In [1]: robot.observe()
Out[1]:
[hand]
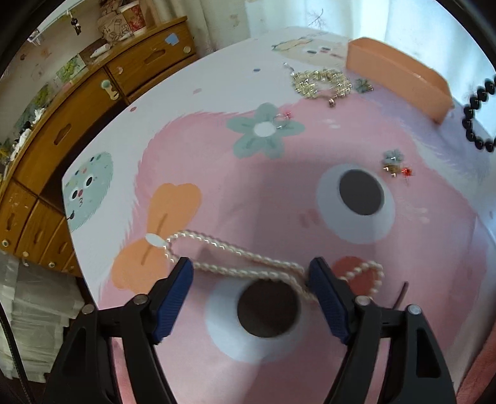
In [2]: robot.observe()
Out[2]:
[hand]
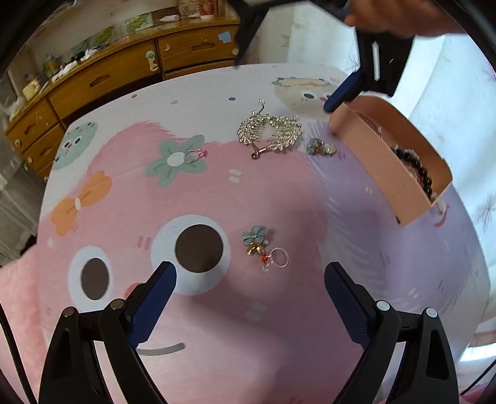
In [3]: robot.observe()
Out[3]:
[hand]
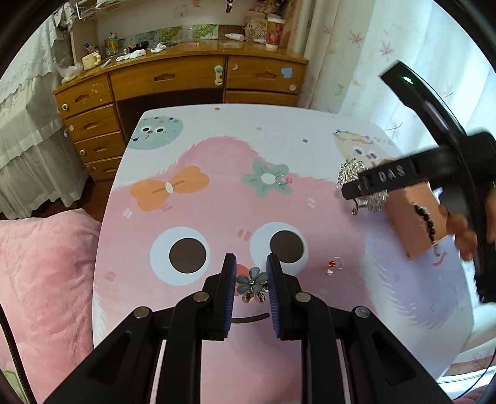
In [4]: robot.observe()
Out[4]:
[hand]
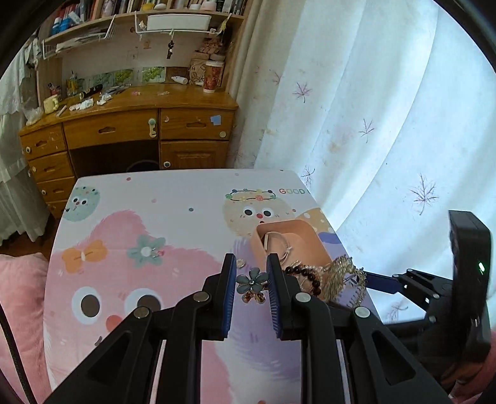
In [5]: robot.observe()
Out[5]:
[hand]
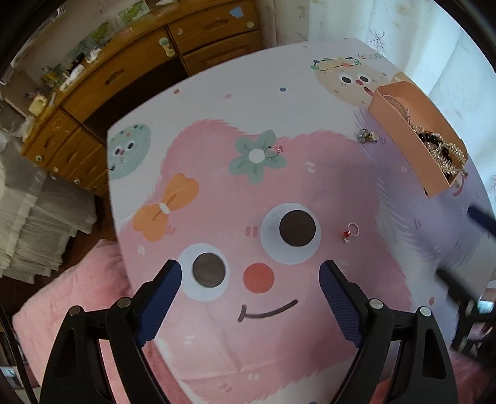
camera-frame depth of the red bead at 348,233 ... 19.7 cm
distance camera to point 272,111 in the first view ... 19.0 cm
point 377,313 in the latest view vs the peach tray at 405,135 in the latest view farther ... The peach tray at 405,135 in the latest view
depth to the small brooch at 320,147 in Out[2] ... 20.5 cm
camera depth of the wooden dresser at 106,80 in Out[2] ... 48.1 cm
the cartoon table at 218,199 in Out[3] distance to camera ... 24.8 cm
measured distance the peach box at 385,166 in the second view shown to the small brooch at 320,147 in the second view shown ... 7.9 cm
